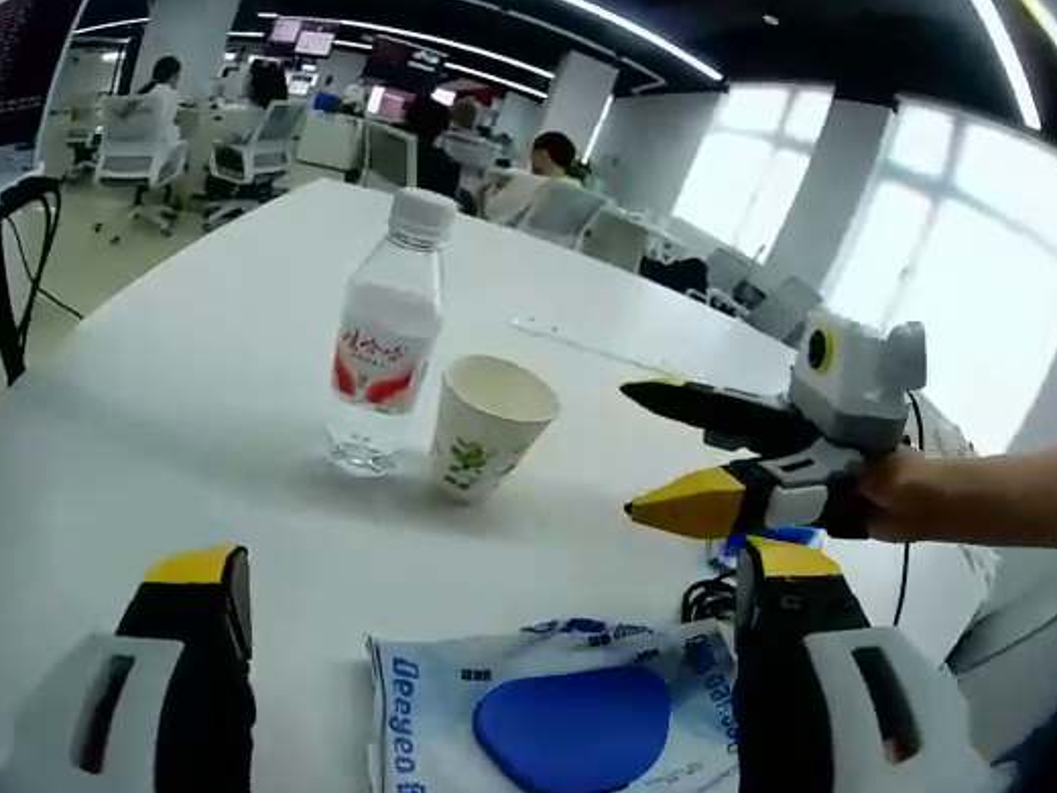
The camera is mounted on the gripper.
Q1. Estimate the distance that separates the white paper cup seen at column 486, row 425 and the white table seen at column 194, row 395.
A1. The real-world distance between the white paper cup seen at column 486, row 425 and the white table seen at column 194, row 395 is approximately 22 centimeters.

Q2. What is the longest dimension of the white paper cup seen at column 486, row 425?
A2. The span of the white paper cup seen at column 486, row 425 along its longest direction is 10 centimeters.

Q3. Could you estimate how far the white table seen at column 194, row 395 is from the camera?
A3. The white table seen at column 194, row 395 lies at roughly 27 centimeters from the camera.

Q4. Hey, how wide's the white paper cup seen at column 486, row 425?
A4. Edge to edge, the white paper cup seen at column 486, row 425 spans 7 centimeters.

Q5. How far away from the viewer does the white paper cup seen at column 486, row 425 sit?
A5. The white paper cup seen at column 486, row 425 is at a depth of 24 centimeters.

